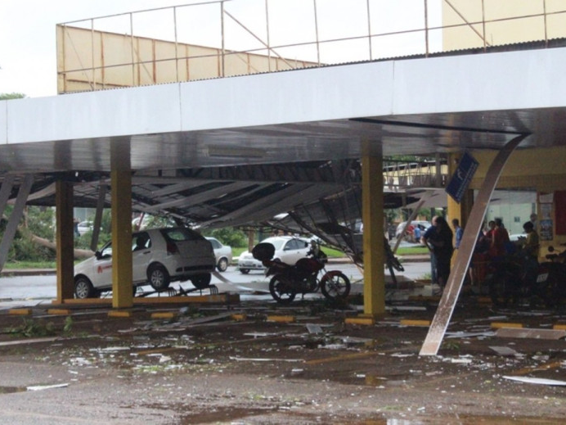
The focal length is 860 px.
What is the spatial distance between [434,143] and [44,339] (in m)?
7.00

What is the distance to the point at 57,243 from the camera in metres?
20.3

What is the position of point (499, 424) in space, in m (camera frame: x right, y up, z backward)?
(1.62, -1.58, -6.40)

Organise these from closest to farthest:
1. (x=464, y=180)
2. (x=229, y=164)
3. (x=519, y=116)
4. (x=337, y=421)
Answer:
(x=337, y=421) < (x=519, y=116) < (x=464, y=180) < (x=229, y=164)

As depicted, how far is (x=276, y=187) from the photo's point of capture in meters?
21.5

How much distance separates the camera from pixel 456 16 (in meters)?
25.9

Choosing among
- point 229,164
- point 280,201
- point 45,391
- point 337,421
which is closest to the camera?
point 337,421

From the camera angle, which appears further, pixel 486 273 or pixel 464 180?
pixel 486 273

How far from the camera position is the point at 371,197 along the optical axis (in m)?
14.3

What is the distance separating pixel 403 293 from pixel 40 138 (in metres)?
10.3

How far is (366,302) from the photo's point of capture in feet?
47.8

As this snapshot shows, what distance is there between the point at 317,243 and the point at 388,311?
18.2ft

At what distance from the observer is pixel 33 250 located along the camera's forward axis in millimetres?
42408

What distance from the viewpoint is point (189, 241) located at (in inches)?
841

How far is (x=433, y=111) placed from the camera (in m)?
10.1

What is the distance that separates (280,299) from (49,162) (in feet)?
18.4

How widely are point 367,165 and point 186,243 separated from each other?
25.9 feet

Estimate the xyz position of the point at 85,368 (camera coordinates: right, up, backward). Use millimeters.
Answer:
(-2218, -1754, -9650)

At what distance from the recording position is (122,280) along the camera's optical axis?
1742cm

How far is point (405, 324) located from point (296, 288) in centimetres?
498

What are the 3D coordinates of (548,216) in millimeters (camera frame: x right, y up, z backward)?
(6106, -94, -19688)

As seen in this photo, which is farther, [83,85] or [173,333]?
[83,85]

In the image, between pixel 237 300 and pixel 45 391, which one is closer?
pixel 45 391
